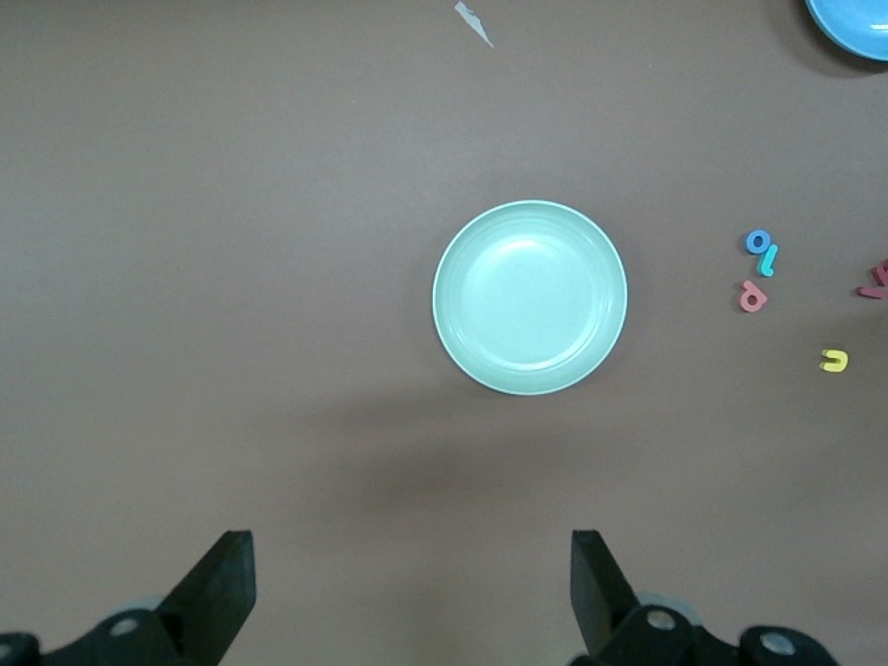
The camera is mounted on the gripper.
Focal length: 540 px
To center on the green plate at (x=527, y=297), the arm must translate right.
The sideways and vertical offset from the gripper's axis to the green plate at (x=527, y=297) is 3.6 inches right and 2.8 inches up.
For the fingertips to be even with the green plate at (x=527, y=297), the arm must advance 15.9 inches.
